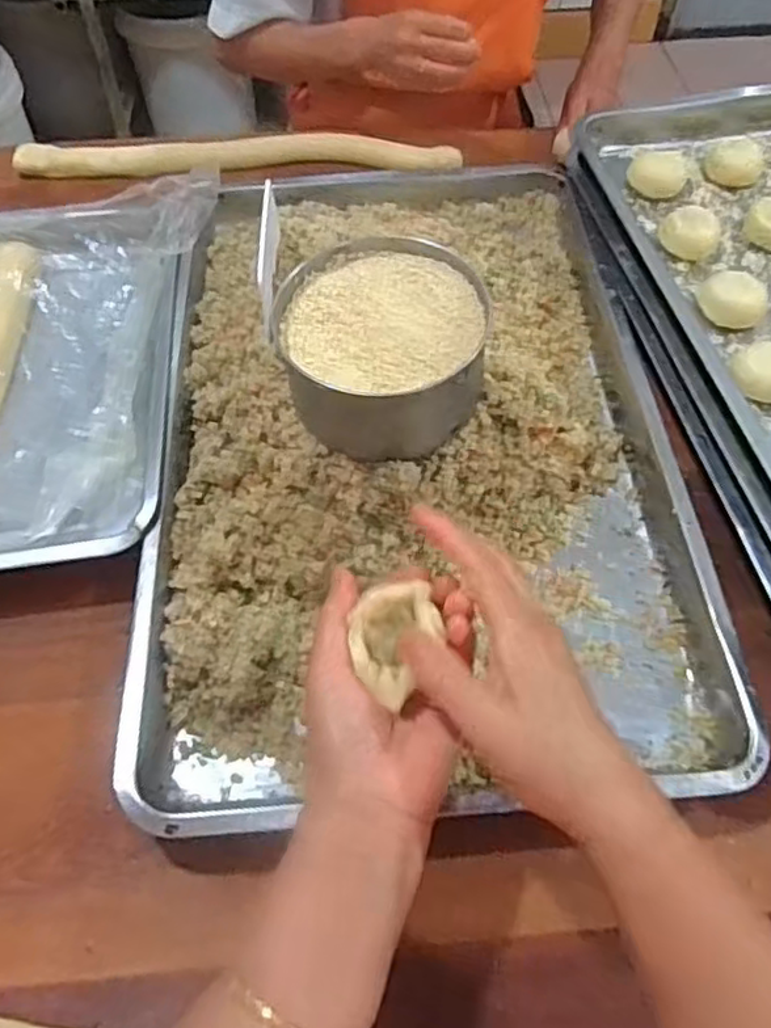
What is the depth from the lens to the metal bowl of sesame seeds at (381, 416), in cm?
53.4
